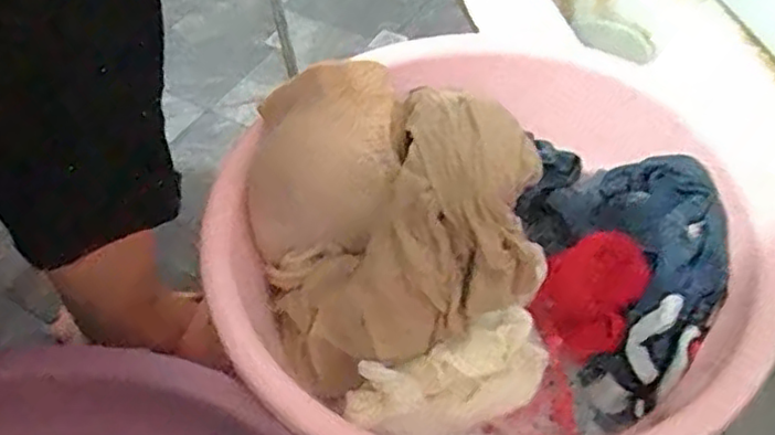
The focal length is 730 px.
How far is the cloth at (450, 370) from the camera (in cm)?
45.7
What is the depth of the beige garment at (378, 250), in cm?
47.0
